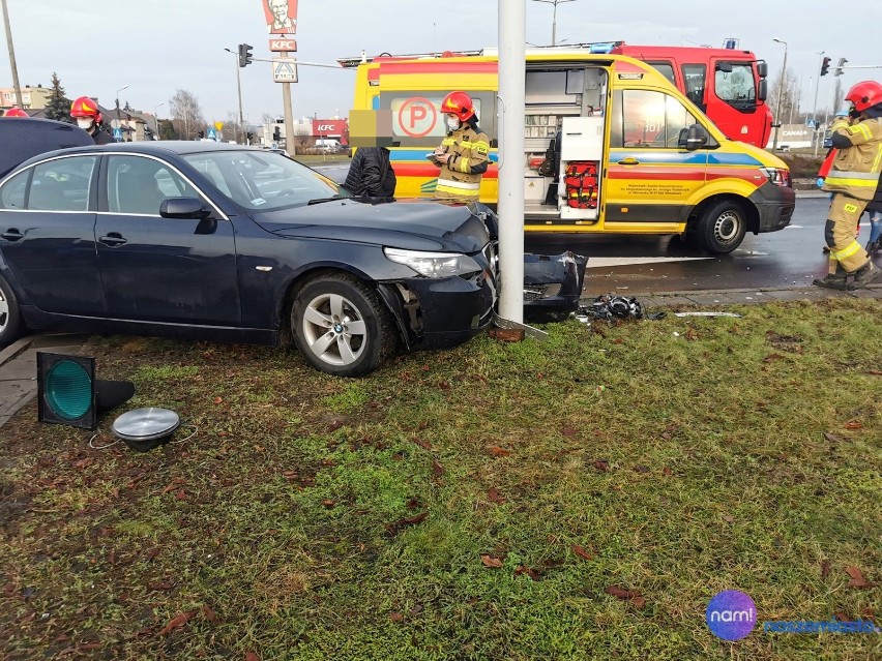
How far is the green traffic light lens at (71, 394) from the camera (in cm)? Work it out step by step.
Opposite edges: (68, 358), (68, 421)
Physical size ≈ 37.4 cm
Size in pixels = 421 − 358 = 63 px
Focal length ≈ 670 px
Depth = focal length × physical size / size in pixels = 670 × 37.4 / 63 = 397.7 cm
